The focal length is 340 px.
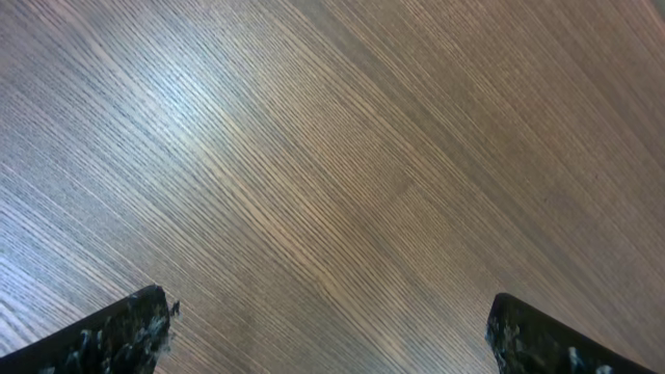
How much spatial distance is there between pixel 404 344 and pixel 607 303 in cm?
18.5

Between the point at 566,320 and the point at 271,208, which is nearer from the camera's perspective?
the point at 271,208

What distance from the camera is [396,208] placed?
0.781ft

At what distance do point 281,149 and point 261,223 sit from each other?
1.97 inches

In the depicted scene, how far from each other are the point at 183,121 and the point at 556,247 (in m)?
0.29

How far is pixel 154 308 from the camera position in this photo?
8.9 cm

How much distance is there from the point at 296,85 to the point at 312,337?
0.17 metres

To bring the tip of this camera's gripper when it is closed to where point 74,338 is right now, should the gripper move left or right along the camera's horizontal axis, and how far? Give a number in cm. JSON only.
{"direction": "left", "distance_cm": 4.8}

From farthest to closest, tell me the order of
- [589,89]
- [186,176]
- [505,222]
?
[589,89]
[505,222]
[186,176]

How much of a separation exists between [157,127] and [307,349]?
169 mm

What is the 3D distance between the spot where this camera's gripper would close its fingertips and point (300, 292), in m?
0.13

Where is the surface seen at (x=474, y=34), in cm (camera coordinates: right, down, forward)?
(10.9, -11.8, 25.9)

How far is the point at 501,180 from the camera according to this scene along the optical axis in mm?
259

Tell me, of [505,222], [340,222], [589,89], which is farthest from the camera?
[589,89]

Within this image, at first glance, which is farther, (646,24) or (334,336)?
(646,24)

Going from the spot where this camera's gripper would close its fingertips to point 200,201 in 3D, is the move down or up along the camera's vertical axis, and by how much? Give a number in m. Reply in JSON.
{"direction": "up", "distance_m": 0.026}

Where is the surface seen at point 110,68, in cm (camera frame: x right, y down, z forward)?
(-13.2, -7.1, 19.8)

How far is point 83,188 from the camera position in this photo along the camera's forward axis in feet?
0.63

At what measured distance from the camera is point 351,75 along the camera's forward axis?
0.768ft

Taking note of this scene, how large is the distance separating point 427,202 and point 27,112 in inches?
9.93

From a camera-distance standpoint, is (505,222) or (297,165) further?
(505,222)

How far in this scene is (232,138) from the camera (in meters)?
0.21

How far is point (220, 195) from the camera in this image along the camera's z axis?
211 millimetres

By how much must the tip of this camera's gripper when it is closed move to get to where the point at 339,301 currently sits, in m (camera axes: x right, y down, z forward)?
(0.005, 0.043, 0.131)

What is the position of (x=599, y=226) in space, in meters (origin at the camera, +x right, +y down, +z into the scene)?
(0.224, 0.033, 0.281)

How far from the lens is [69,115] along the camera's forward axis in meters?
0.19

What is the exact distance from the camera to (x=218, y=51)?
21.4 centimetres
